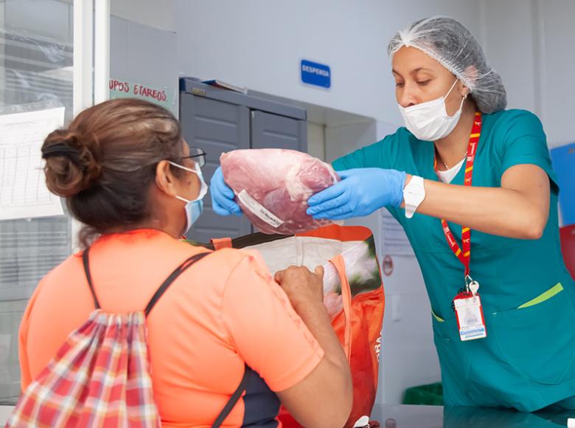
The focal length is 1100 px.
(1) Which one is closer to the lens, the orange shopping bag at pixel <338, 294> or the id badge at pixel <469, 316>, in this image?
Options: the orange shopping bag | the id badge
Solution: the orange shopping bag
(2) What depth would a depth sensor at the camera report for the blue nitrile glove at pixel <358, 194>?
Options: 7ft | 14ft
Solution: 7ft
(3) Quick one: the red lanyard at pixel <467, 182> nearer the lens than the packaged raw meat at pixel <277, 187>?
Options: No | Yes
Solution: No
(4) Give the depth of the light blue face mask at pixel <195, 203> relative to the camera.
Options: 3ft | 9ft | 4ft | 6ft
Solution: 6ft
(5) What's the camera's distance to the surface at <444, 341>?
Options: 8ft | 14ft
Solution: 8ft
